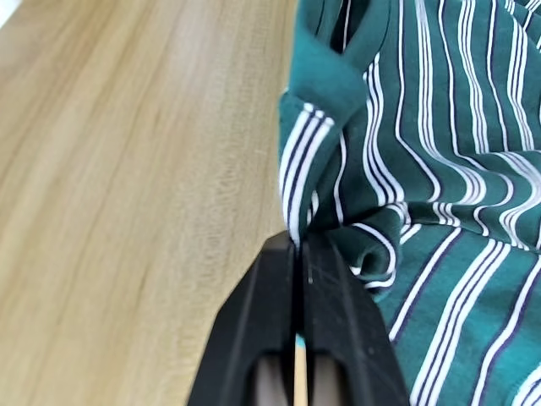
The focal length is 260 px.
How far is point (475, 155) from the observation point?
0.466ft

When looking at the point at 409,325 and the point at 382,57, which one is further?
the point at 382,57

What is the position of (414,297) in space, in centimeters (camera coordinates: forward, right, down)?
(10.5, 5.6, 3.3)

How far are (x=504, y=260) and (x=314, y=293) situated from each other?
0.108 meters

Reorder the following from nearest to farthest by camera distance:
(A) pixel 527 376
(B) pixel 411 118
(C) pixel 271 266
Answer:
(C) pixel 271 266 → (A) pixel 527 376 → (B) pixel 411 118

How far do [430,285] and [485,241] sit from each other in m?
0.039

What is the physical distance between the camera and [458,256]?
0.113 metres

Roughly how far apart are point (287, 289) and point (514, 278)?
0.375ft

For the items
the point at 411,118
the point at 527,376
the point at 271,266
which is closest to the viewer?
the point at 271,266

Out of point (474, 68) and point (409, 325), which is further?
point (474, 68)

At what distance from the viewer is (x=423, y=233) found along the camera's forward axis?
11.5cm

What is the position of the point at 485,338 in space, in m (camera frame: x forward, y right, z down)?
(0.106, 0.087, 0.051)

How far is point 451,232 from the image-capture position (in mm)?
118

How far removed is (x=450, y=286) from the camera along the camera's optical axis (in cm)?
10.8

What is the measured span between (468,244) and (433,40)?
13.6cm

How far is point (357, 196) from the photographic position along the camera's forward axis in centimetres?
10.2

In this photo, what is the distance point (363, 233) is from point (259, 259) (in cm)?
3.7

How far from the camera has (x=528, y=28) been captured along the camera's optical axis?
0.199 metres

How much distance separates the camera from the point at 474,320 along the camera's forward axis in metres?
0.107

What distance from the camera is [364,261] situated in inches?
3.56

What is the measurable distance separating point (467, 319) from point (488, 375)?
2.2 centimetres

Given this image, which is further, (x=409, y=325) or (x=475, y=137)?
(x=475, y=137)

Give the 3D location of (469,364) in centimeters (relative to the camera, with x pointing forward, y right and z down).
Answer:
(10.1, 7.7, 5.9)
